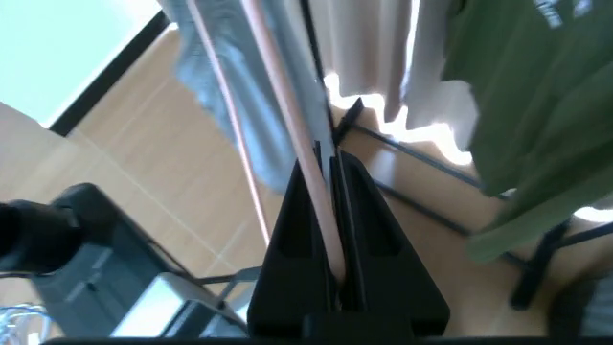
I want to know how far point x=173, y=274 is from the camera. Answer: 37.9 cm from the camera.
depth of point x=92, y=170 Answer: It's 144.9 cm away.
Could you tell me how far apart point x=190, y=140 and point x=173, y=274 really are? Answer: It comes to 105.9 cm.
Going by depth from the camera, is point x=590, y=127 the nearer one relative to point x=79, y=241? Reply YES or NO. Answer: YES
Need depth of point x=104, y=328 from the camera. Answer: Maybe 36.5 cm.
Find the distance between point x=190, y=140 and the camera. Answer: 134.9 cm from the camera.
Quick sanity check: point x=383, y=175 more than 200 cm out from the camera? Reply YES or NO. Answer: NO
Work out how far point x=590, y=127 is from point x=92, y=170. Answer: Just about 171.2 cm.
